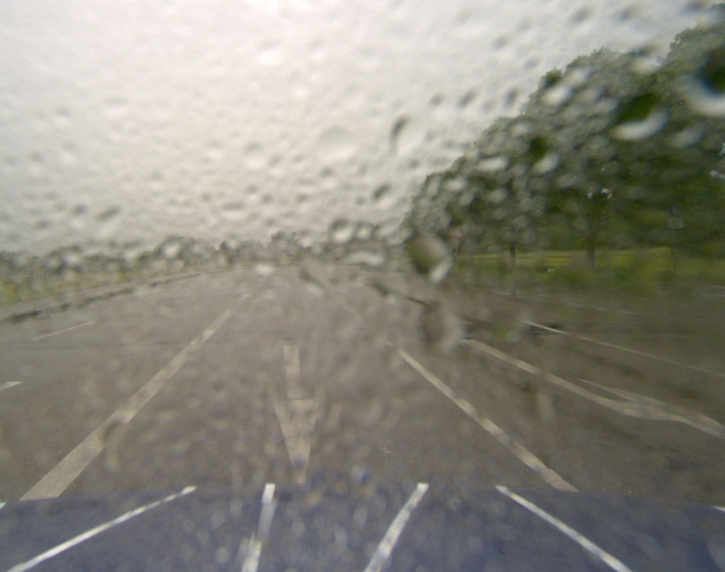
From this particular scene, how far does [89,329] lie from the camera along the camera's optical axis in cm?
1044

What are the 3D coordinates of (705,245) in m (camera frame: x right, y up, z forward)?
(37.57, 4.86, 60.19)

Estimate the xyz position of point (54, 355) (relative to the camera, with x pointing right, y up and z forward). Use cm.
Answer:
(-583, -134, 764)

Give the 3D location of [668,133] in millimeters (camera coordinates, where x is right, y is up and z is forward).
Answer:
(10671, 5587, 18663)

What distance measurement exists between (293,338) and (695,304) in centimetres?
1281

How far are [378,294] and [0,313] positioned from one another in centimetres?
1350

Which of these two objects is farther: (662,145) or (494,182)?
(494,182)

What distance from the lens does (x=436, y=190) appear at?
57.3 metres

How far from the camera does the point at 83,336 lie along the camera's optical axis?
9.64 m

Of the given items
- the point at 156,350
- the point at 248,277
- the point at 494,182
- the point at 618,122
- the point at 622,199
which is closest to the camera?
the point at 156,350

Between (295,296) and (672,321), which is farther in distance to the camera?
(295,296)

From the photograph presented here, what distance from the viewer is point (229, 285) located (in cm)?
2502

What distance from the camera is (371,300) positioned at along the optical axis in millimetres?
15777

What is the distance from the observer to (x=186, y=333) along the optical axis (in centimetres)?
975

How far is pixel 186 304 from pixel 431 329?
374 inches

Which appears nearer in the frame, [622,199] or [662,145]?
[662,145]

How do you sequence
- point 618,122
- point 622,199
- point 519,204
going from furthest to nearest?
1. point 519,204
2. point 622,199
3. point 618,122

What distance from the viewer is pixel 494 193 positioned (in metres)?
34.6

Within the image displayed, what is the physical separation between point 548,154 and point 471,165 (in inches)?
459

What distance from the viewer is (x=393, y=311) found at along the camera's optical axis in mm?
13146

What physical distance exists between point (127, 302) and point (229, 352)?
39.1 feet

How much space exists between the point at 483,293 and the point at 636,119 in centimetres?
895

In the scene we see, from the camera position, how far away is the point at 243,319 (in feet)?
38.1
